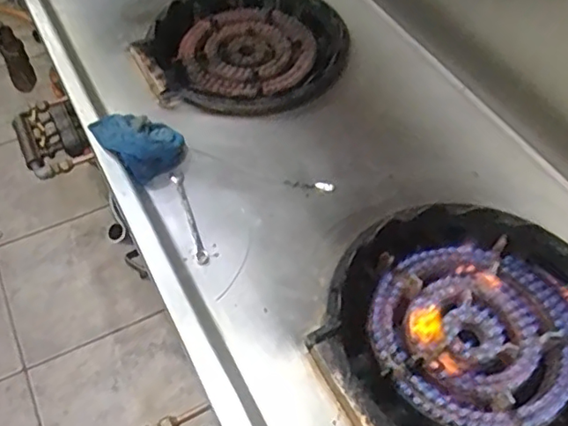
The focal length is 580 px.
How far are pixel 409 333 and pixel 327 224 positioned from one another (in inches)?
6.93

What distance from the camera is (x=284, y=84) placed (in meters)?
0.923

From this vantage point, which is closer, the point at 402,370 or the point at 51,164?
the point at 402,370

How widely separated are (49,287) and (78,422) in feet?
1.303

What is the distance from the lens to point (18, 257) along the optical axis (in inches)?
64.00

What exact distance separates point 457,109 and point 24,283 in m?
1.257

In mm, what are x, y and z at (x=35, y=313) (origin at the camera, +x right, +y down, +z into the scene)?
(-676, 275, 1528)

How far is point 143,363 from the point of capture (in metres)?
1.445

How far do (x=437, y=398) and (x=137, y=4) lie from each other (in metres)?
0.834

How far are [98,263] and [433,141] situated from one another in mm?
1092

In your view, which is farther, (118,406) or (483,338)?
(118,406)

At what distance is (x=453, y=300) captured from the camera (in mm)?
715

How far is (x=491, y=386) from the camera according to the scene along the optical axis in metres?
0.647

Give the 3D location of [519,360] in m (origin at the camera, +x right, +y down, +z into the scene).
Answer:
(0.265, 0.166, 0.668)

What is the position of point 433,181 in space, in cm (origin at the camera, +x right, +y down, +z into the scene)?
(20.6, -4.3, 80.8)

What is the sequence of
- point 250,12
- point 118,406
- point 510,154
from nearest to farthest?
point 510,154, point 250,12, point 118,406

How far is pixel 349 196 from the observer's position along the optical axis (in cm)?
79.2

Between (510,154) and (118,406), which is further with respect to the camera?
(118,406)

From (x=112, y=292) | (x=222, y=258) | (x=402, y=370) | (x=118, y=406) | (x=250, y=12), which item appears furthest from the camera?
(x=112, y=292)

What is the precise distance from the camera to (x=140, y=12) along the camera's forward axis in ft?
3.420

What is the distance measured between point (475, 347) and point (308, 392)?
20.4 cm

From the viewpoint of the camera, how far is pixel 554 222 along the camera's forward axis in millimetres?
782

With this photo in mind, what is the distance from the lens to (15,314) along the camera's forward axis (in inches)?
60.46
